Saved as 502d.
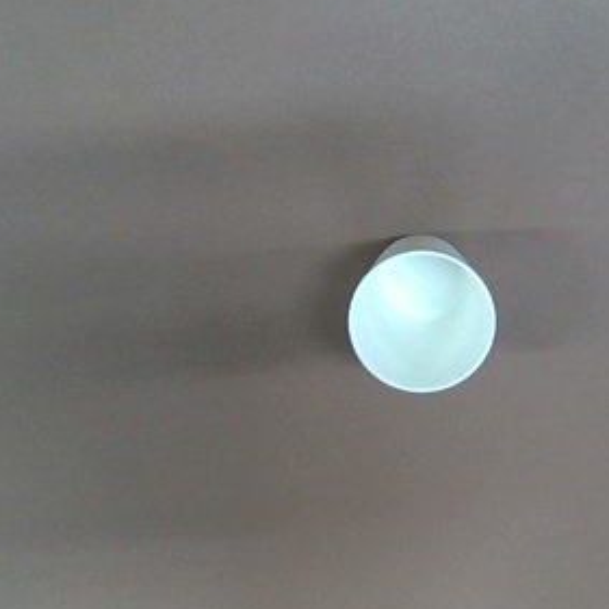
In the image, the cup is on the right.
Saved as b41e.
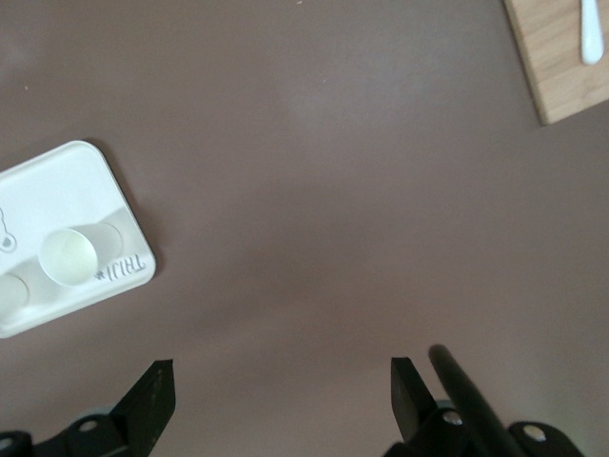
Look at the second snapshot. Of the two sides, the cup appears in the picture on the left.
